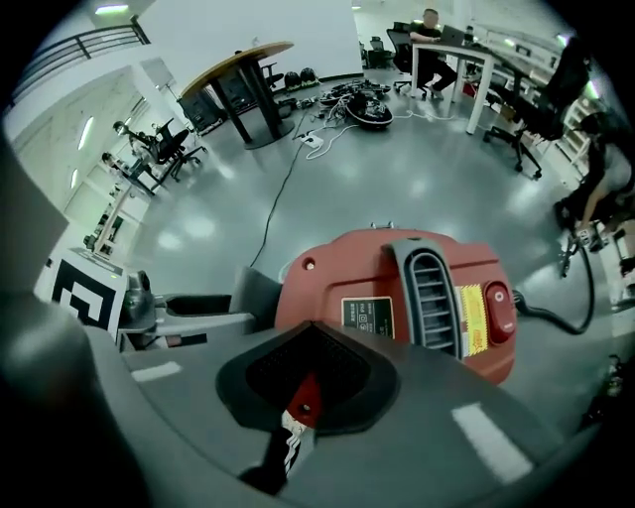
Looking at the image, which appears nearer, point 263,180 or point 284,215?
point 284,215

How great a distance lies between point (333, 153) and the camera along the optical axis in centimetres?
86.0

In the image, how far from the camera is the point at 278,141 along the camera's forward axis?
1.109 m

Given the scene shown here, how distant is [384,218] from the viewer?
0.599 meters

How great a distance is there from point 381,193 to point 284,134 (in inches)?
42.85

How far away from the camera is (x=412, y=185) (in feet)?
2.089

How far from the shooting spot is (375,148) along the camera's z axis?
2.642ft

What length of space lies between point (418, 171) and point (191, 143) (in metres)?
3.888

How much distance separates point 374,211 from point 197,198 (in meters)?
1.370

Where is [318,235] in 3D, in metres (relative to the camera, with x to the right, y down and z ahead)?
(0.014, -0.059, 0.636)

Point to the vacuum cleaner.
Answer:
(318,279)

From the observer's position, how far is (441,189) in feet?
1.942

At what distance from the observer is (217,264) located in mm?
703

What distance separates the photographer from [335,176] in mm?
766

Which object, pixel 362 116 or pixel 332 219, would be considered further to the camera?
pixel 362 116

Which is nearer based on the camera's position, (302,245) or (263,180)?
(302,245)

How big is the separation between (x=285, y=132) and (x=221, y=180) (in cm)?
70.9

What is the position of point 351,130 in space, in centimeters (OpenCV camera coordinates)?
(27.4, -90.8, 94.8)
